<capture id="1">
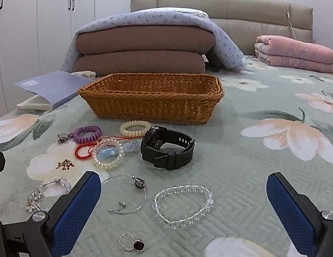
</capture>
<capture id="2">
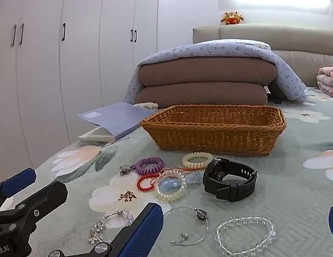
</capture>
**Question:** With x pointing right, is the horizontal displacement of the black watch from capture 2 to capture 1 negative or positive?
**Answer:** negative

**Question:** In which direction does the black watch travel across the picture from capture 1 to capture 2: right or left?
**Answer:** right

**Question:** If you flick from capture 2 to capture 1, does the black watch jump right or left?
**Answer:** left

